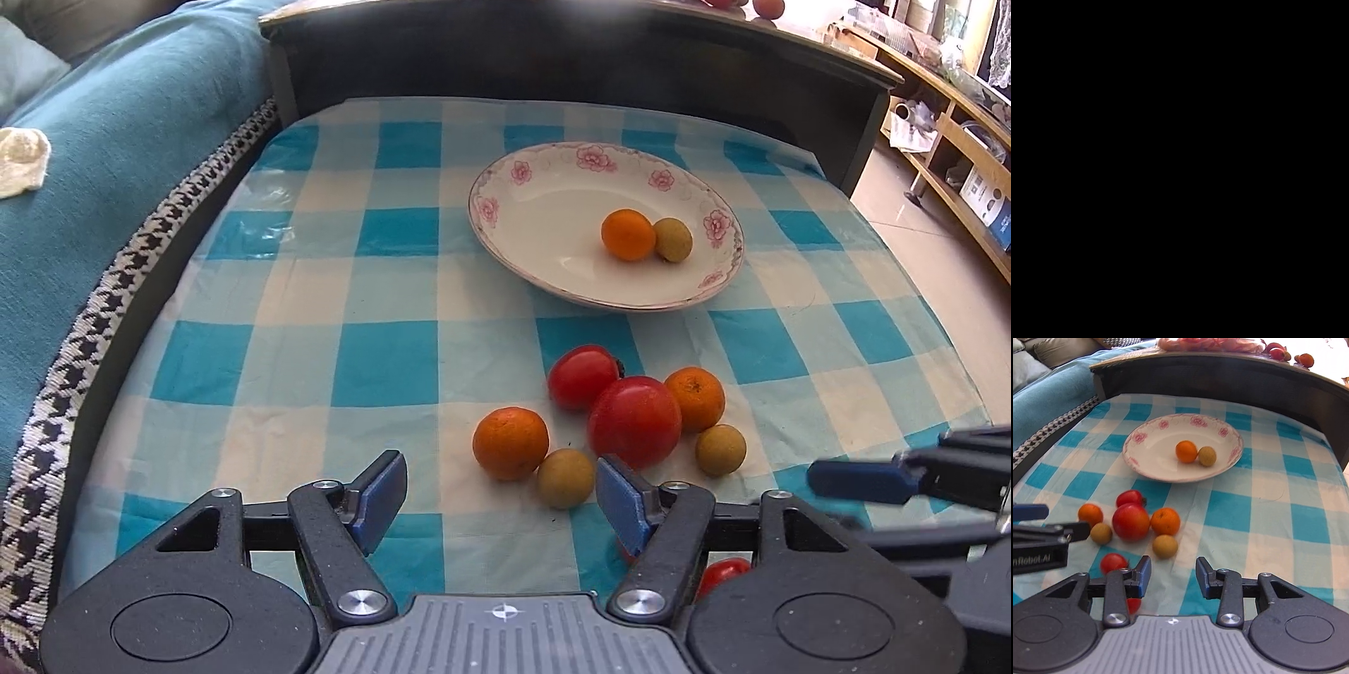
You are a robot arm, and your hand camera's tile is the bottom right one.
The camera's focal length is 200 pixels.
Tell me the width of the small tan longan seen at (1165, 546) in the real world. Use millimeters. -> It's about 27 millimeters across.
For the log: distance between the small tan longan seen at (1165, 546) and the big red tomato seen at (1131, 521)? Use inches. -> approx 1.7 inches
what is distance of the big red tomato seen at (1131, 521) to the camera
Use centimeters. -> The big red tomato seen at (1131, 521) sits about 20.0 centimeters away.
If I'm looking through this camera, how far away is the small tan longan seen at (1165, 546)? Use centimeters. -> Estimated at 19.6 centimeters.
